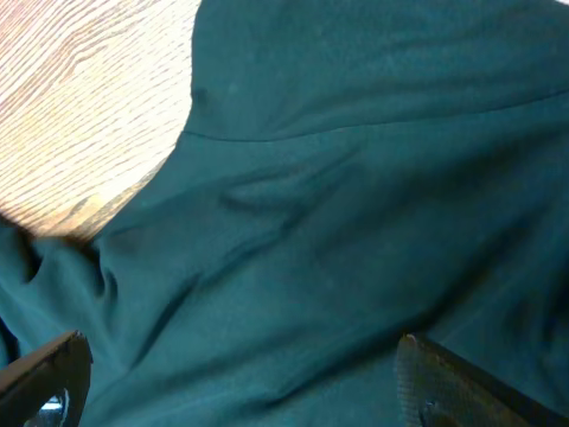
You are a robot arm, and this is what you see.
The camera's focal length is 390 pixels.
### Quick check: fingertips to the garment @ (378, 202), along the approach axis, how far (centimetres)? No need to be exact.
10 cm

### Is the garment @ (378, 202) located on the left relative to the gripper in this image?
no

